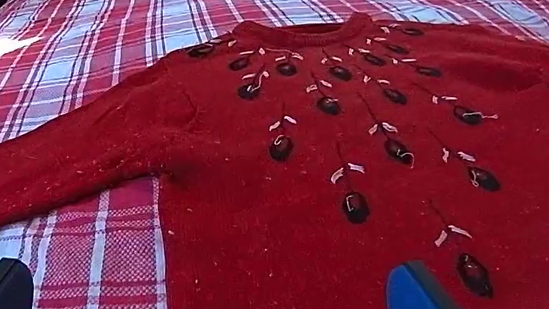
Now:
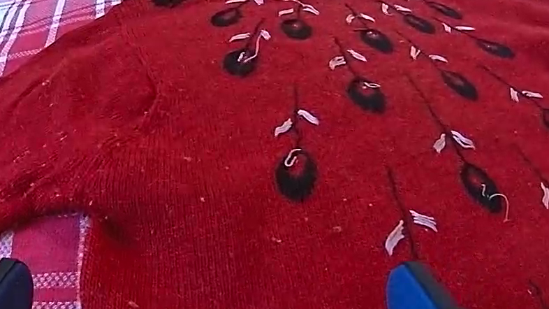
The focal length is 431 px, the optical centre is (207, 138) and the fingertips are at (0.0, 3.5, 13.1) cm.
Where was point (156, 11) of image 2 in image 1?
[191, 61]
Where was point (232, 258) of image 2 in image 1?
[244, 188]
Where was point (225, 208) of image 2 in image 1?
[240, 163]
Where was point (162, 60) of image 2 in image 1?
[198, 91]
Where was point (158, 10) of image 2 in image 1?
[193, 60]
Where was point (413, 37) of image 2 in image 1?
[368, 69]
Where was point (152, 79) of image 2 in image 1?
[193, 102]
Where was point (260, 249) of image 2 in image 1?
[260, 183]
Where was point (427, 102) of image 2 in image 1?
[369, 108]
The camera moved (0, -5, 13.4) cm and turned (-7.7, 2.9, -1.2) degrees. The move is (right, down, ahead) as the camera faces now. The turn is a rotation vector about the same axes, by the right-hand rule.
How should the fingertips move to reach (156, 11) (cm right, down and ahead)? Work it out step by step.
Match in image 1: (191, 61)
Lens distortion: too large to triangulate
Depth: about 31.1 cm
Right of the camera: about -3.9 cm
Down from the camera: about -9.5 cm
From the fingertips = (right, down, depth) - fingertips = (-3.9, -9.5, 31.1) - (0.0, 3.5, 13.1) = (-3.9, -13.0, 18.0) cm
Would closing now pinch that exact spot? no
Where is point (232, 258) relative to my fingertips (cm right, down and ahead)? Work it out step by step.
Match in image 1: (244, 188)
Lens distortion: small
With the camera's turn undone = (244, 188) rotated by (7.7, -2.9, 1.2) degrees = (221, 130)
Parallax in y = 130 - 258 = -128 px
Pixels from centre = 130 - 138 = -8 px
Depth = (focal length * move down - pixels from centre * move ahead) / parallax = (431 * (-5) - (-8) * 13.4) / (-128) = (-2155 - (-107.2)) / (-128) = -2047.8 / (-128) = 16.0 cm
Right of the camera: about 1.0 cm
Down from the camera: about 4.6 cm
From the fingertips = (right, down, depth) - fingertips = (1.0, 4.6, 16.0) - (0.0, 3.5, 13.1) = (1.0, 1.1, 2.9) cm
Would closing now pinch that exact spot? no
